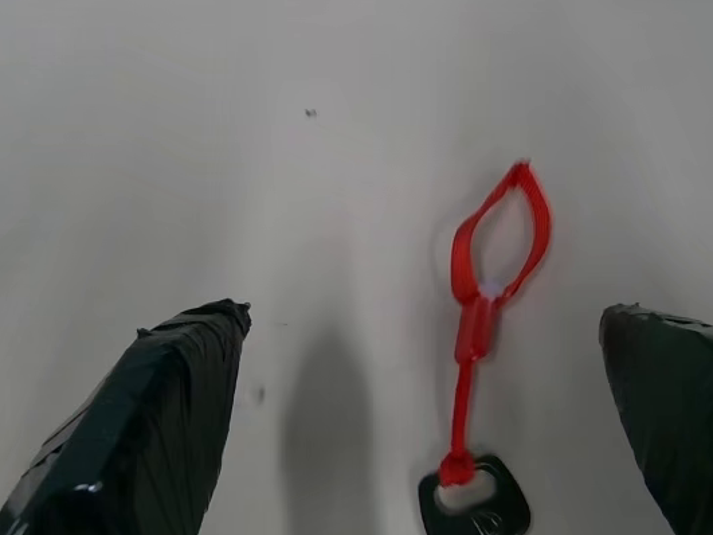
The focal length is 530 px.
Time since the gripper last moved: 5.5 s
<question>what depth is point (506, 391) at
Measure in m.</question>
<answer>That's 0.128 m.</answer>
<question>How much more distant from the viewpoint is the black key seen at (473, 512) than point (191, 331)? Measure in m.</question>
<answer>Something like 0.033 m.</answer>
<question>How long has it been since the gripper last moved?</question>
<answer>It has been 5.5 seconds since the gripper last moved.</answer>
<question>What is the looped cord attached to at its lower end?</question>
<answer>The cord is tied to a black object with a hole in it, which looks like the head of a key.</answer>
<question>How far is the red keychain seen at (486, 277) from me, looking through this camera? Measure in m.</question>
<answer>Depth: 0.148 m.</answer>
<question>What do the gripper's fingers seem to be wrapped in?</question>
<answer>Dark, shiny tape or plastic</answer>
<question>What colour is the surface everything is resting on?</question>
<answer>The surface is a pale grey or off-white.</answer>
